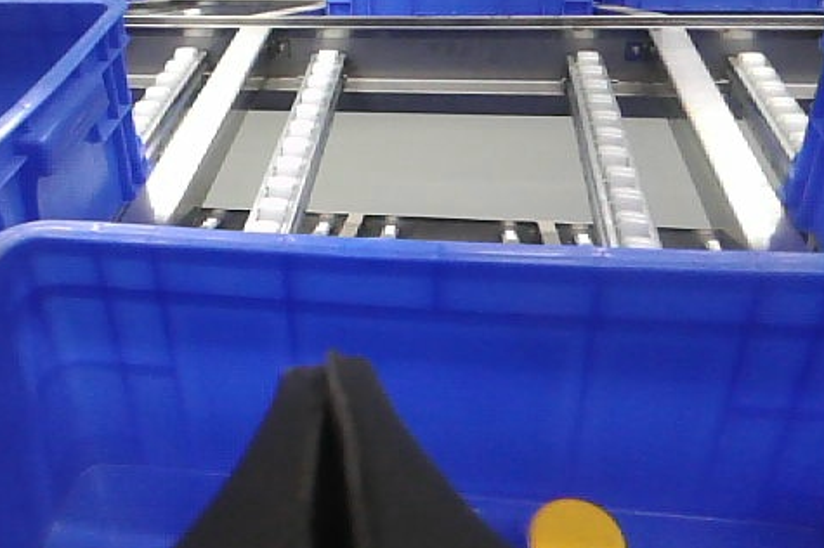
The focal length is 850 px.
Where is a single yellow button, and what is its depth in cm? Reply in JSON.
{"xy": [578, 547], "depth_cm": 35.0}
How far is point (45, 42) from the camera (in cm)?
72.5
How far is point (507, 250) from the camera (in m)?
0.38
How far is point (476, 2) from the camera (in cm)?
138.9
